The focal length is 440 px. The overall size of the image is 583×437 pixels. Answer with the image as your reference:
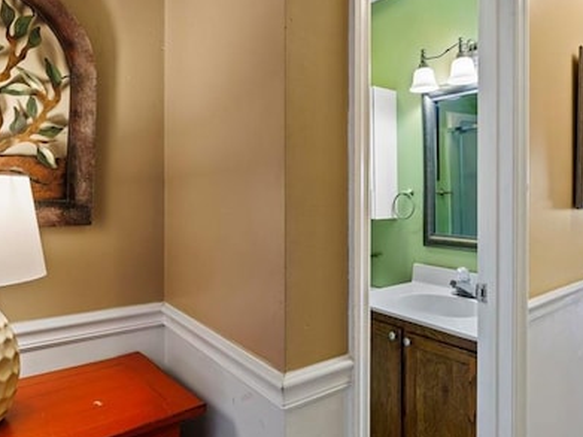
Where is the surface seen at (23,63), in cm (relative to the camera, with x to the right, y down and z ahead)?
(-68, -40, 119)

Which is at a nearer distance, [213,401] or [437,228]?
[213,401]

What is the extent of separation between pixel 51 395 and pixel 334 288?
738 millimetres

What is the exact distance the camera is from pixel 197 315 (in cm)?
122

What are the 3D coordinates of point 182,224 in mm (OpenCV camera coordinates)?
(-306, 14, 1316)

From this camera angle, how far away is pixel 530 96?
1352 mm

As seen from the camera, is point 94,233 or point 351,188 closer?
point 351,188

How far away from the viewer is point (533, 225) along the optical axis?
139 centimetres

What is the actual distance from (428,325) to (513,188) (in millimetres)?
687

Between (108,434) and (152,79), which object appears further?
(152,79)

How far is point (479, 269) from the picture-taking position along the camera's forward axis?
1.40m

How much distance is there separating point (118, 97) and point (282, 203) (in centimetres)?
77

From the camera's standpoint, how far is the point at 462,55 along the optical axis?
211cm

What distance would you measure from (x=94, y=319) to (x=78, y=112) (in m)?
0.58

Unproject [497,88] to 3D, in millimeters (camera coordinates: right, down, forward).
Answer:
(653, -412, 1319)

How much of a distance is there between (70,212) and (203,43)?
1.89ft

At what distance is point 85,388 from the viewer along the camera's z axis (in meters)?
1.17

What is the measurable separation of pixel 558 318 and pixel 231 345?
1203 mm

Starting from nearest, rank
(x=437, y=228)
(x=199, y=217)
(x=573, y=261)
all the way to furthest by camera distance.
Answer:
(x=199, y=217) < (x=573, y=261) < (x=437, y=228)

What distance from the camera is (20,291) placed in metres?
1.23

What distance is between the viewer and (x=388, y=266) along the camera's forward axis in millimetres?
2621

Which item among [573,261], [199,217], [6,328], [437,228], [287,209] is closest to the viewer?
[287,209]

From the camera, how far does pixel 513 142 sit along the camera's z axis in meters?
1.29
